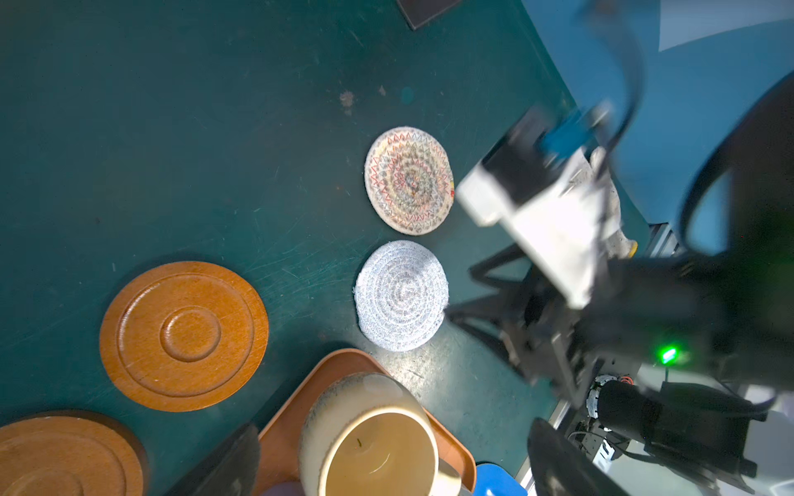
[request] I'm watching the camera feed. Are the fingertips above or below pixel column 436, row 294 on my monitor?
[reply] The fingertips appear below pixel column 436, row 294 in the photo.
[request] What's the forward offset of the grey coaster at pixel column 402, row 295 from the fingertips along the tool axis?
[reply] 17.8 cm in the pointing direction.
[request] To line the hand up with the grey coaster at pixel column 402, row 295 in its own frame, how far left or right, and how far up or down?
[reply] It's 0.9 cm right and 7.5 cm down in the gripper's frame.
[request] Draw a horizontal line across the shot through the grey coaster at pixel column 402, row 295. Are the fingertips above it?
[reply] No.
